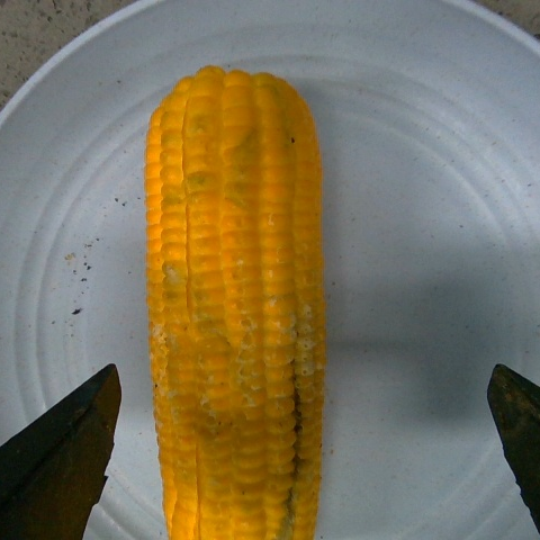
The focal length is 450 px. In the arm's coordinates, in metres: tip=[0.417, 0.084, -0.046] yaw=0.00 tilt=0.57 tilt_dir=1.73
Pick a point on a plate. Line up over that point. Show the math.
Plate: at (469, 151)
Going straight down, the gripper lands at: (294, 369)
Gap right in the picture ~ 0.054 m
Gap up in the picture ~ 0.065 m
Picture right, in the arm's axes = (cos(yaw), sin(yaw)) = (cos(0.00), sin(0.00)) = (1.000, 0.000)
Picture up, in the arm's axes = (-sin(yaw), cos(yaw)) = (0.000, 1.000)
Move = gap right * picture right + gap up * picture up = 0.054 * (1.000, 0.000) + 0.065 * (0.000, 1.000) = (0.054, 0.065) m
Target = tip + move = (0.417, 0.084) + (0.054, 0.065) = (0.471, 0.149) m
Length of the move = sqrt(0.054**2 + 0.065**2) = 0.085 m
Lined up to begin with (within 0.02 m)? 0.085 >= 0.02, so no
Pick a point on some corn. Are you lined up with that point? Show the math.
Corn: at (234, 263)
Going straight down, the gripper lands at: (294, 369)
Gap right in the picture ~ -0.015 m
Gap up in the picture ~ 0.025 m
Picture right, in the arm's axes = (cos(yaw), sin(yaw)) = (cos(0.00), sin(0.00)) = (1.000, 0.000)
Picture up, in the arm's axes = (-sin(yaw), cos(yaw)) = (0.000, 1.000)
Move = gap right * picture right + gap up * picture up = -0.015 * (1.000, 0.000) + 0.025 * (0.000, 1.000) = (-0.015, 0.025) m
Target = tip + move = (0.417, 0.084) + (-0.015, 0.025) = (0.402, 0.109) m
Length of the move = sqrt((-0.015)**2 + 0.025**2) = 0.029 m
Lined up (within 0.02 m)? 0.029 >= 0.02, so no
